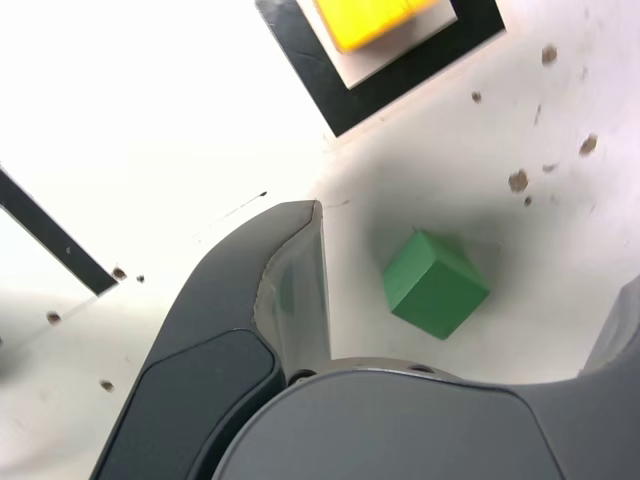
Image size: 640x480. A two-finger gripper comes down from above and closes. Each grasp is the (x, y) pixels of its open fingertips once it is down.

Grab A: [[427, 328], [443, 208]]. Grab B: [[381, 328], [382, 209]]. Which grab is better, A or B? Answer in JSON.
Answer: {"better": "A", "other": "slips"}

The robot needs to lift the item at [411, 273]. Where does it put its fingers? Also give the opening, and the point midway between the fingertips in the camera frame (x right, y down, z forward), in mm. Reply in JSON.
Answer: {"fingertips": [[365, 304], [459, 216]], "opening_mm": 78, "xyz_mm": [55, 13, 233]}

